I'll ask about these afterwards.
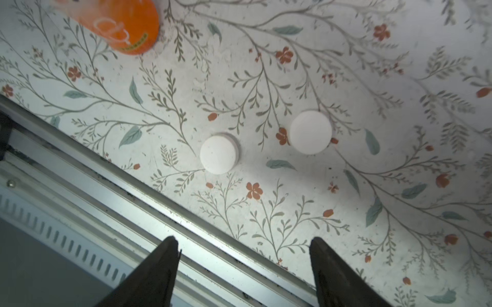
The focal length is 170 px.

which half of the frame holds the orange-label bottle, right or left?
Left.
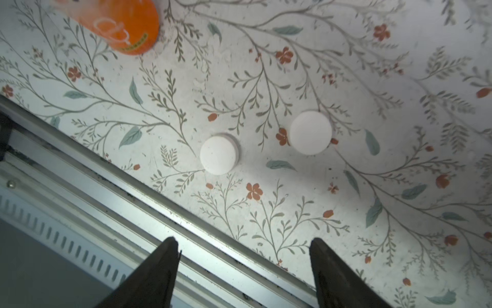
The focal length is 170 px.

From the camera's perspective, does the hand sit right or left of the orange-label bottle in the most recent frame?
Right.
